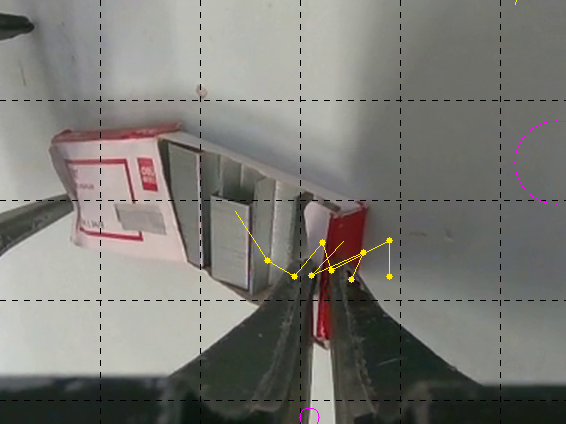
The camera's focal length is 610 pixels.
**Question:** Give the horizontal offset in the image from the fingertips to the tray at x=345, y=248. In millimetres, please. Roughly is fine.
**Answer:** right by 7 millimeters

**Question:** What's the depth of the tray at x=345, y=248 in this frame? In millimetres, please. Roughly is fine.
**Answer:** 144 millimeters

